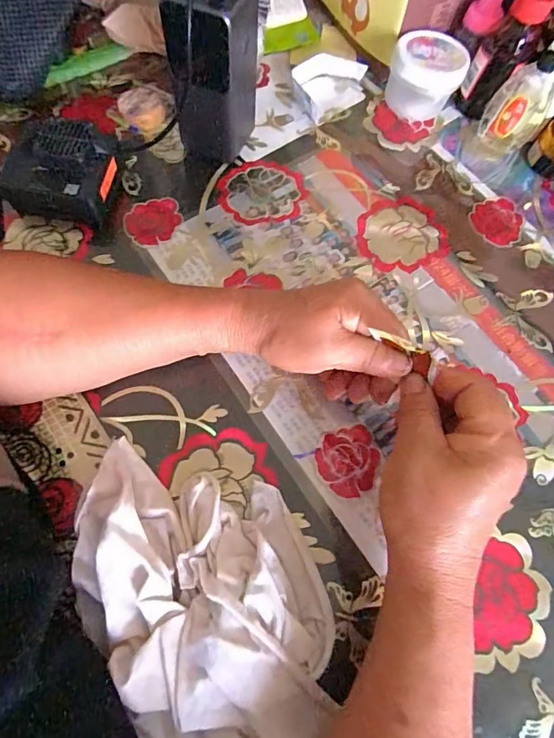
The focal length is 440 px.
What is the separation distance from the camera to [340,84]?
1.399 feet

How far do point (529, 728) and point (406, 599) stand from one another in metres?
0.123

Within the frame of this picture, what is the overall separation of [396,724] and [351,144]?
1.358 ft

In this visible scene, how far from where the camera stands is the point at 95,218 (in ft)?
1.143

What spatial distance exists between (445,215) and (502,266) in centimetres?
6.5

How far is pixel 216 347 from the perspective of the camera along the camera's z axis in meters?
0.279

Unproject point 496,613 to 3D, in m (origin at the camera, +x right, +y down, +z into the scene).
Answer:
(0.133, 0.147, 0.285)

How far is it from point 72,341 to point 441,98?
38.1 centimetres

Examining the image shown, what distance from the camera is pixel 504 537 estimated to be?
300mm

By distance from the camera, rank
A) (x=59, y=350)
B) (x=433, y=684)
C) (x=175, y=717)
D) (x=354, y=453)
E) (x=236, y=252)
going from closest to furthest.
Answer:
(x=433, y=684)
(x=175, y=717)
(x=59, y=350)
(x=354, y=453)
(x=236, y=252)

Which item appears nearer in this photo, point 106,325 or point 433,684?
point 433,684

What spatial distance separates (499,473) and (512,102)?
333mm

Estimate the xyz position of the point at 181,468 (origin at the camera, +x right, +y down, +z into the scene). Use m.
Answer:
(-0.064, 0.065, 0.299)

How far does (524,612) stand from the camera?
28.7 centimetres

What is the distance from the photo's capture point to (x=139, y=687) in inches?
9.12

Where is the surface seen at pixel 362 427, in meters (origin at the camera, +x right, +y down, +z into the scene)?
(0.060, 0.040, 0.318)

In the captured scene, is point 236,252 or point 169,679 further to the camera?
point 236,252

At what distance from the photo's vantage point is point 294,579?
0.917ft

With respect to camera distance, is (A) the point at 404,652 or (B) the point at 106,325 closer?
(A) the point at 404,652

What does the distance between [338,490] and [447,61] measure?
0.381 metres

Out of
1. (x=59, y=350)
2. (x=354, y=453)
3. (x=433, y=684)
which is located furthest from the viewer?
(x=354, y=453)

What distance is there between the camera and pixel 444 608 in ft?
0.713

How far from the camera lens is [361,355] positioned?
0.257 meters
